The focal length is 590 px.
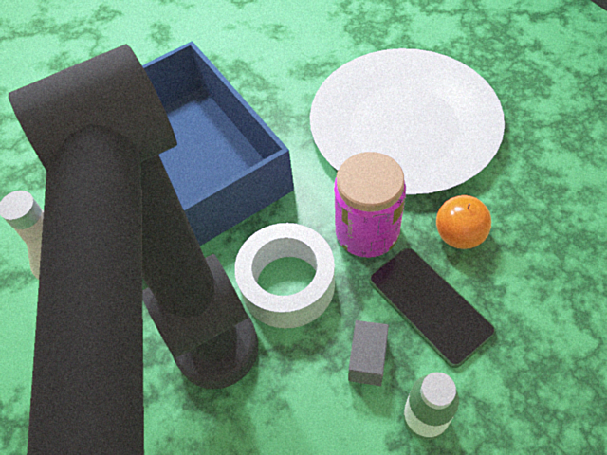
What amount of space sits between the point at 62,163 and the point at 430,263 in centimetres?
48.6

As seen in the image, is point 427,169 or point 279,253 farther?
point 427,169

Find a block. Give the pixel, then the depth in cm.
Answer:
(368,353), 62.2 cm

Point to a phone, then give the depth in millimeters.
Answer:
(432, 307), 677 millimeters

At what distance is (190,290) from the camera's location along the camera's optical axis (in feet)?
1.657

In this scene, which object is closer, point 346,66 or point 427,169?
point 427,169

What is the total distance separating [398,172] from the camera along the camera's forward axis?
648mm

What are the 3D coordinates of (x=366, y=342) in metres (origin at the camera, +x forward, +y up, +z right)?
(0.628, -0.123, 0.067)

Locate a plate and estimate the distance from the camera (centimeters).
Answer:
(410,116), 83.6 centimeters

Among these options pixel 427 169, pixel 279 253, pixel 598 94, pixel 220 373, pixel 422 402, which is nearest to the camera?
pixel 422 402

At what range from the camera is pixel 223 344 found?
608 mm

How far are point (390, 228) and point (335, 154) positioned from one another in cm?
16.0

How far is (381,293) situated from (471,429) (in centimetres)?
17.6

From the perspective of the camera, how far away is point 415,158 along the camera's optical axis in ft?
2.610

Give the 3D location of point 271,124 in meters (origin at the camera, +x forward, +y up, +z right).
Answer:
(0.848, 0.148, -0.046)

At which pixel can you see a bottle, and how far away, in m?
(431, 406), 0.534 m

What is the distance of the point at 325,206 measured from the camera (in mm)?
769

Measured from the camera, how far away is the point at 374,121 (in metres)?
0.834

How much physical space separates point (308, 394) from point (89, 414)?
39.1 centimetres

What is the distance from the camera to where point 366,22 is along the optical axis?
950 mm

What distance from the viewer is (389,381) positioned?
2.113 feet
